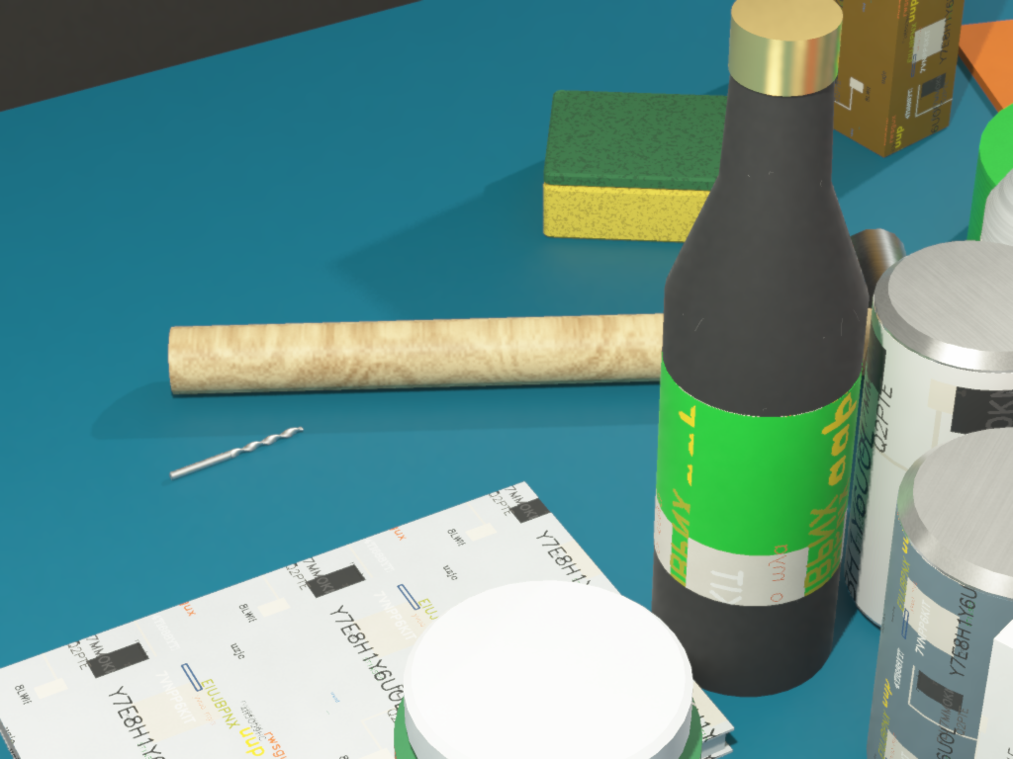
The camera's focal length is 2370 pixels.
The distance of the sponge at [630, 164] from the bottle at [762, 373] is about 28.4 cm.
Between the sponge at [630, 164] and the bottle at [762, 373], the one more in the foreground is the bottle.
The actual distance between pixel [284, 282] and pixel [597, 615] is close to 37.2 cm.
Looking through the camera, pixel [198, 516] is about 83.0 cm away.
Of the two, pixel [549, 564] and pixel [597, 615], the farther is pixel [549, 564].
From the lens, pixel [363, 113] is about 104.2 cm away.
